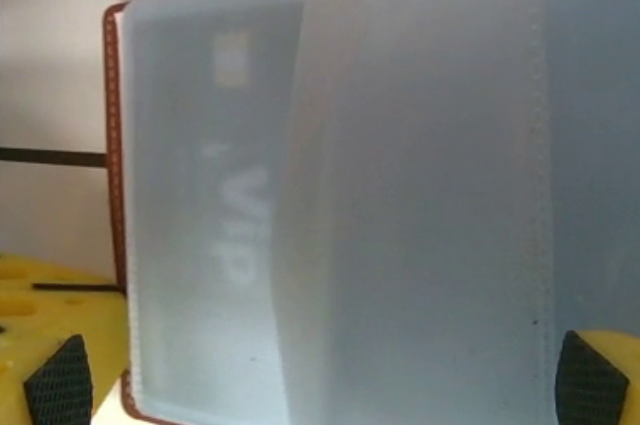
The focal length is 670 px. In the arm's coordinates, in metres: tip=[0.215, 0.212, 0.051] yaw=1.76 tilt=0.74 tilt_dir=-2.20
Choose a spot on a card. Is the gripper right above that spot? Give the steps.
Card: at (208, 221)
Spot straight below the gripper: (358, 351)
Offset right in the image ~ -0.044 m
Offset up in the image ~ 0.017 m
Image right, in the arm's axes = (cos(yaw), sin(yaw)) = (cos(1.76), sin(1.76)) = (-0.188, 0.982)
Image up, in the arm's axes = (-sin(yaw), cos(yaw)) = (-0.982, -0.188)
Move = offset right * image right + offset up * image up = -0.044 * (-0.188, 0.982) + 0.017 * (-0.982, -0.188) = (-0.008, -0.046) m
Goal = tip + move = (0.215, 0.212) + (-0.008, -0.046) = (0.207, 0.166) m
Length of the move = sqrt((-0.008)**2 + (-0.046)**2) = 0.047 m
Lined up (within 0.02 m)? 0.047 >= 0.02, so no
